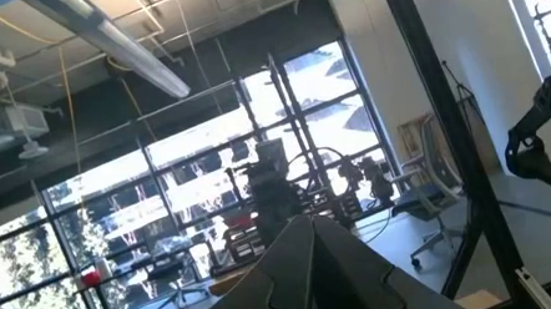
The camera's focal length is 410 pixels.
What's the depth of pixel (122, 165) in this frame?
4.62 meters.
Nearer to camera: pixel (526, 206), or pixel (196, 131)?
Pixel (526, 206).
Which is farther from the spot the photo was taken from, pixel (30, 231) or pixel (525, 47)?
Pixel (30, 231).
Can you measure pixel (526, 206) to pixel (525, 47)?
1.59 meters.
